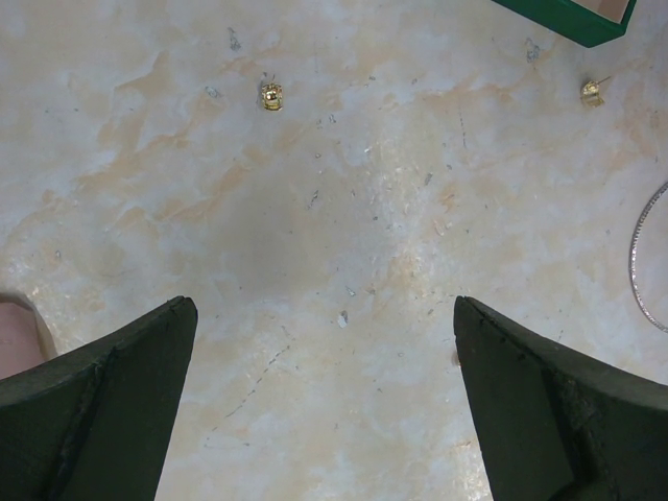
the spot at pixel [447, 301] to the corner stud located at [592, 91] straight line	0.139 meters
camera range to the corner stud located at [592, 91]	0.247 meters
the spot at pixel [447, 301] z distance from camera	0.249 meters
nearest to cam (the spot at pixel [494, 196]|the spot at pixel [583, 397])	the spot at pixel [583, 397]
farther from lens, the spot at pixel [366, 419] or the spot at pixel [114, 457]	the spot at pixel [366, 419]
